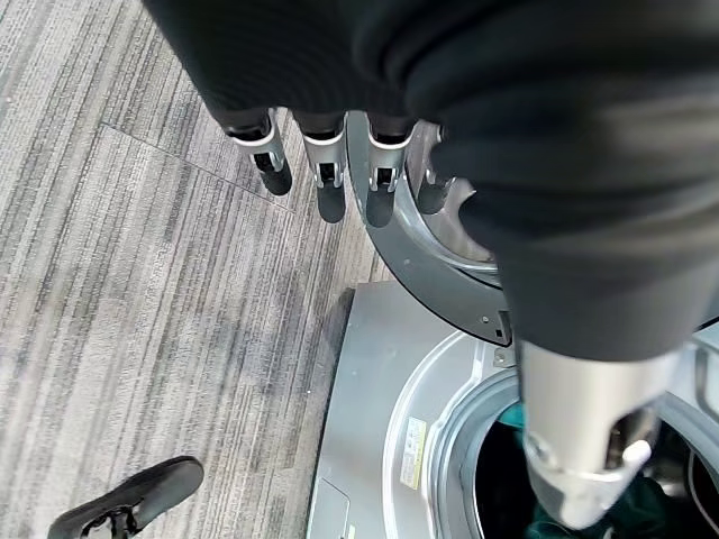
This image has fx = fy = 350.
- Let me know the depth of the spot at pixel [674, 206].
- 4.7 centimeters
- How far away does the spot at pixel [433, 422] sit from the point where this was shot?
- 47.5 centimeters
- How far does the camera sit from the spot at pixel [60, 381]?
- 42.8 centimeters
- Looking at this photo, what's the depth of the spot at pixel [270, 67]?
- 6.9 centimeters
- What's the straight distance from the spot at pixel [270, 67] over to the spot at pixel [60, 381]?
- 53.1 centimeters
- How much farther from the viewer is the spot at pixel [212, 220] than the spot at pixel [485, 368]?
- 9.5 centimeters
